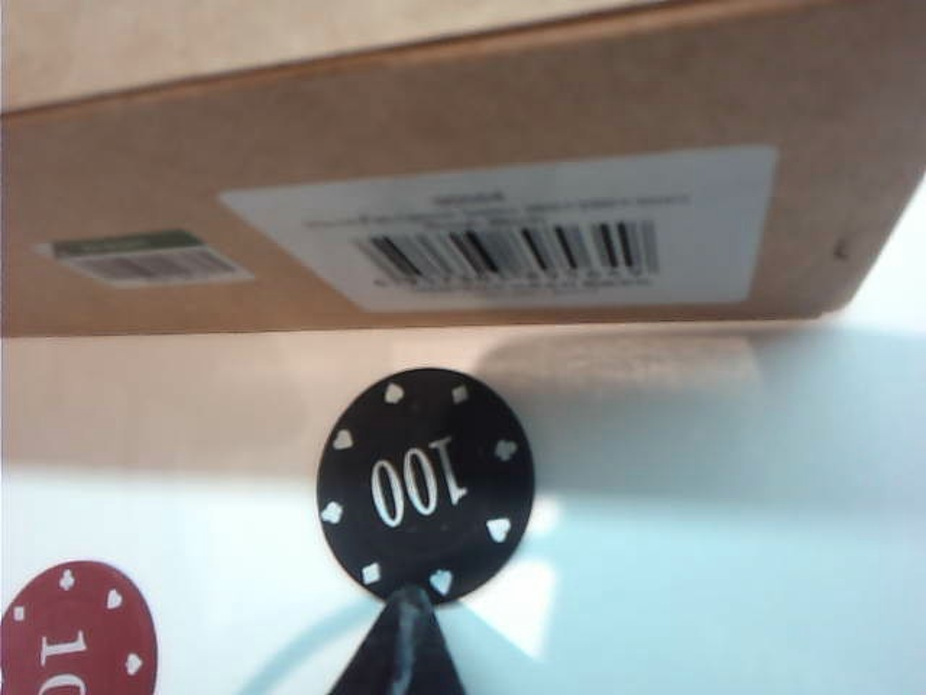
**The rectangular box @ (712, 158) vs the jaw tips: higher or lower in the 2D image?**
Higher

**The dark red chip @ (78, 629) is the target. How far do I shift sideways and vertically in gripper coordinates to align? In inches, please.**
Left by 2.6 inches, then down by 1.2 inches

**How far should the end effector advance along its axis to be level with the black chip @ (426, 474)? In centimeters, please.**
2.2 centimeters

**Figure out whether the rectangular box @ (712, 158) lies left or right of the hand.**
Right

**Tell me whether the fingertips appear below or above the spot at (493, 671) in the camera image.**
Above

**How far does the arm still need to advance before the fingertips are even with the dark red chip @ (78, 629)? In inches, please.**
0.6 inches

